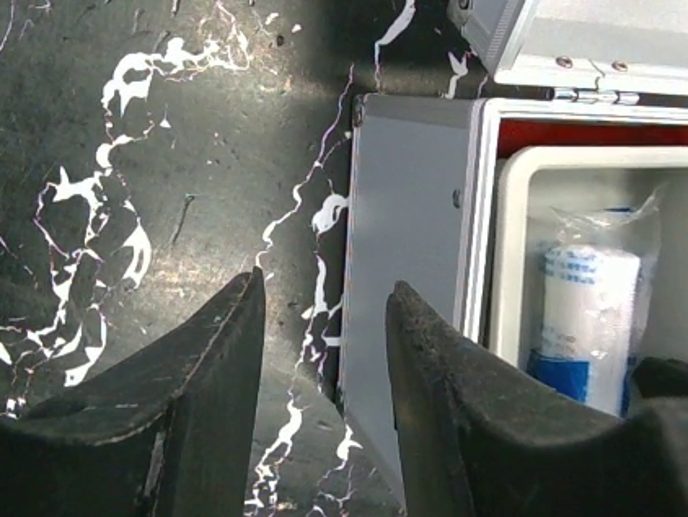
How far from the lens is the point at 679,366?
0.231m

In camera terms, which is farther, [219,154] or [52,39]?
[219,154]

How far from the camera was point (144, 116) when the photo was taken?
10.40 inches

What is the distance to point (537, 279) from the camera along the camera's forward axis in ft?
0.744

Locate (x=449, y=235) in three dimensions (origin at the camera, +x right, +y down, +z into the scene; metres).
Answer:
(0.033, -0.007, 0.204)

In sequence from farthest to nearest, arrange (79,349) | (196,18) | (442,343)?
(79,349), (196,18), (442,343)

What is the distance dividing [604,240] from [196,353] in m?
0.171

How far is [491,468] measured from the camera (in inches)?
2.14

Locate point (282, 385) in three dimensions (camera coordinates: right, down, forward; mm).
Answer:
(-30, 62, 317)

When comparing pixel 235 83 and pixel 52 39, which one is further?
pixel 235 83

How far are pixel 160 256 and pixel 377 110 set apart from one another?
11.4 cm

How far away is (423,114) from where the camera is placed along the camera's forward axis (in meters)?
0.221

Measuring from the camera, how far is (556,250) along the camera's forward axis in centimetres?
22.1

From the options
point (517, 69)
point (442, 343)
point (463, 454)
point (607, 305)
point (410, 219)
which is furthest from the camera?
point (410, 219)

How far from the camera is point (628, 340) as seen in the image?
0.224 meters

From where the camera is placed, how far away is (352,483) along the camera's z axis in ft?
1.131

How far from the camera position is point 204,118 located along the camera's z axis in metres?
0.272

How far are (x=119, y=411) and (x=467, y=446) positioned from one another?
0.128ft

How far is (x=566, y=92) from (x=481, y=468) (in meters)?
0.163

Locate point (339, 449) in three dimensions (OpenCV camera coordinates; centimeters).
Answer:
(-0.2, 9.8, 33.7)

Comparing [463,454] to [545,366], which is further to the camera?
[545,366]

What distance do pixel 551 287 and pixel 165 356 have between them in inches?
6.31

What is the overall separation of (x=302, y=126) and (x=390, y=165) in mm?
56
